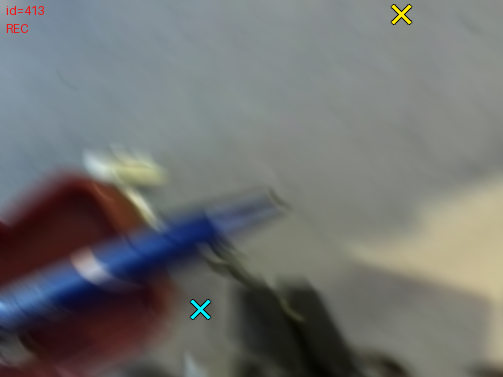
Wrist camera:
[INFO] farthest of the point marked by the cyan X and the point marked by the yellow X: The point marked by the cyan X
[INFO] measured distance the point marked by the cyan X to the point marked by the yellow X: 4.3 in
